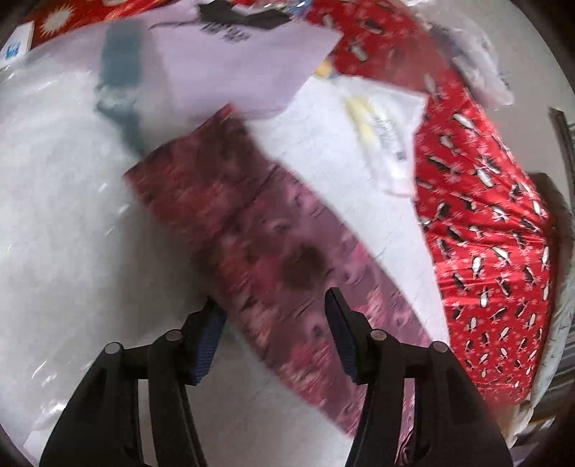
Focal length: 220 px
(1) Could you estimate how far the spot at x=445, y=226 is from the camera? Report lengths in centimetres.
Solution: 30.5 cm
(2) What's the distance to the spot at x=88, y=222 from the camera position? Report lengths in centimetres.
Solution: 8.3 cm
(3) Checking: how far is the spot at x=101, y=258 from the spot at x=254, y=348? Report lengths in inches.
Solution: 3.8 in
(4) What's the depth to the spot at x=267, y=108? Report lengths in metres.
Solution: 0.170 m
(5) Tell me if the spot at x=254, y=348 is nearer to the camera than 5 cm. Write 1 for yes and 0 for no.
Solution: 0
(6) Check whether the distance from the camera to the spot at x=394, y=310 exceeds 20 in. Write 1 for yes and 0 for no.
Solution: 0
